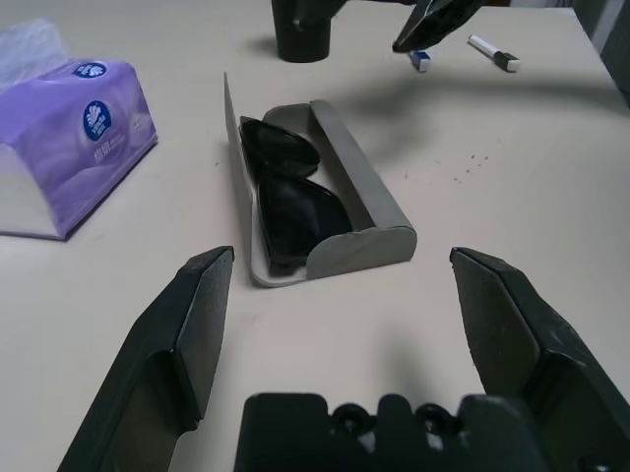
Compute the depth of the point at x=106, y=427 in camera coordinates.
Approx. 2.5 in.
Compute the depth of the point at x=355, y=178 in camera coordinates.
Approx. 9.0 in.
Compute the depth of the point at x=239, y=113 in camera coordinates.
Approx. 14.2 in.
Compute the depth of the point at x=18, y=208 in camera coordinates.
Approx. 8.6 in.
